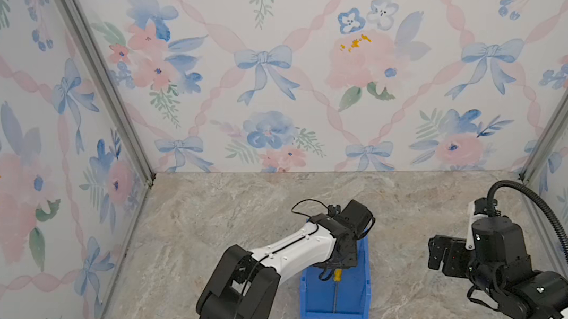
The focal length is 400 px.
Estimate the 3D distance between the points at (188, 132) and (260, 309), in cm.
75.7
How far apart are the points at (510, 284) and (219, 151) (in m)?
0.890
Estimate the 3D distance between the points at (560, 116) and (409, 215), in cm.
47.4
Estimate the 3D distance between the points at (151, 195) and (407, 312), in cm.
82.5
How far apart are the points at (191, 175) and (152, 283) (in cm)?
37.9
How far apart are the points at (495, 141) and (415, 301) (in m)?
0.549
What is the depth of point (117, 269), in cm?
107.6
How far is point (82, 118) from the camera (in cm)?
92.6
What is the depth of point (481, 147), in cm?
118.2
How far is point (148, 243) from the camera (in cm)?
107.2
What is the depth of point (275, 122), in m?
1.118
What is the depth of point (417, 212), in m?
1.139
